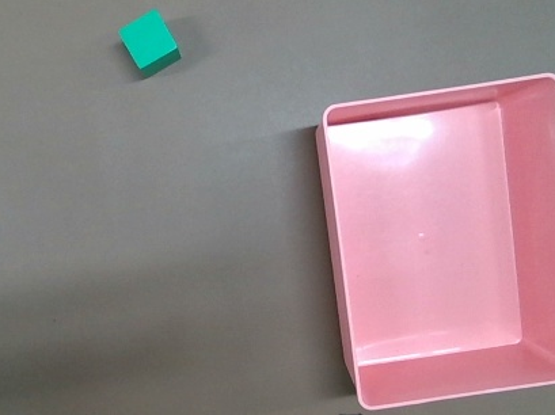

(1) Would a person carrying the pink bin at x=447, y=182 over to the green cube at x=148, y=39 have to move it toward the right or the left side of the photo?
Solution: left
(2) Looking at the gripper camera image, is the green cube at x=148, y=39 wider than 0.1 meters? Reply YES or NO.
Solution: NO
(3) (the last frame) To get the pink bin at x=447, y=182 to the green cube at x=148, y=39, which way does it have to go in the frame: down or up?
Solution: up
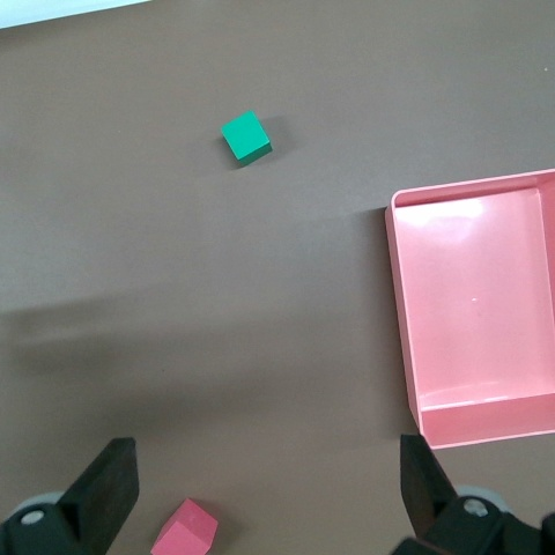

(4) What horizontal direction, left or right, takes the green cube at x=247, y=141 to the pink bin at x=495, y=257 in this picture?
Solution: right
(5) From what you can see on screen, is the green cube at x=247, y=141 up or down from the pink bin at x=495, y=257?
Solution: up
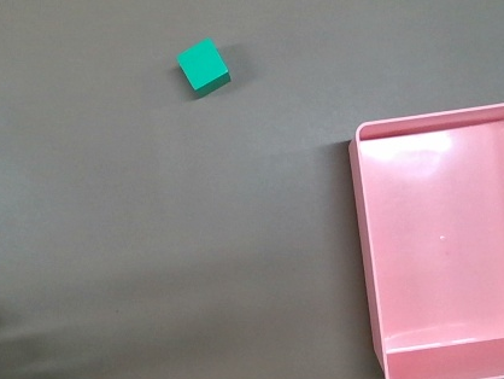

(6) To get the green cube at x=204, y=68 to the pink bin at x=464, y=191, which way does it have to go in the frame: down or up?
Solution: down
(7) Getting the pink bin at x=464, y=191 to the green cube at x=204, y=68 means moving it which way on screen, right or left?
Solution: left
